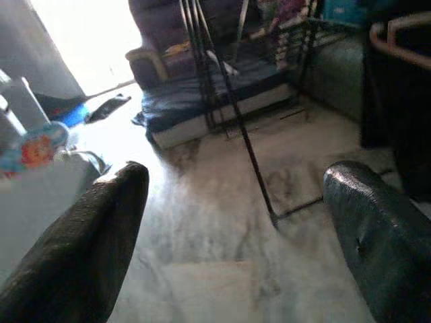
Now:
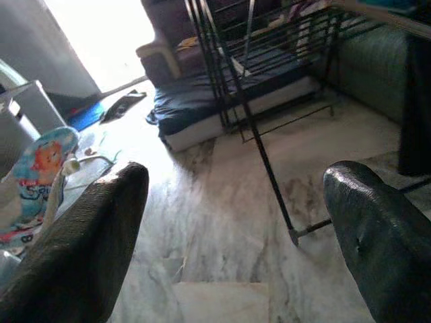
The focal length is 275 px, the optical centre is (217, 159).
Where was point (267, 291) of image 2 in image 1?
[250, 267]
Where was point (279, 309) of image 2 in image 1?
[261, 282]
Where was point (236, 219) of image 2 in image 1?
[221, 207]
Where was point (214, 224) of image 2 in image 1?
[200, 213]
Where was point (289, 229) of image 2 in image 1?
[271, 214]
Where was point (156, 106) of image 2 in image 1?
[144, 106]
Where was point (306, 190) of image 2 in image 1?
[284, 182]
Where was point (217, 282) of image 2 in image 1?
[204, 263]
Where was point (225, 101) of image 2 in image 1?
[211, 103]
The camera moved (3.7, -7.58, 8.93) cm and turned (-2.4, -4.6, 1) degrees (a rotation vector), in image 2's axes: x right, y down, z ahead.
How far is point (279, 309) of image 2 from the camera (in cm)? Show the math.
Same point in image 1: (261, 282)
Lens distortion: small
With the camera's turn undone = (261, 282) rotated by (2.4, 4.6, -1) degrees = (285, 269)
Disparity in y = 269 - 309 = -40 px
Pixels from centre = 269 - 159 = 110 px
Depth = (focal length × move down - pixels from centre × move ahead) / disparity = (275 × (-7.58) - 110 × 8.93) / (-40) = (-2084.5 - 982.3) / (-40) = -3066.8 / (-40) = 76.7 cm
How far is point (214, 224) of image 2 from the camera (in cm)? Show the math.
Same point in image 1: (200, 213)
Lens distortion: small
With the camera's turn undone = (200, 213) rotated by (2.4, 4.6, -1) degrees = (223, 201)
Disparity in y = 201 - 224 = -23 px
Pixels from centre = 201 - 159 = 42 px
Depth = (focal length × move down - pixels from centre × move ahead) / disparity = (275 × (-7.58) - 42 × 8.93) / (-23) = (-2084.5 - 375.06) / (-23) = -2459.56 / (-23) = 106.9 cm
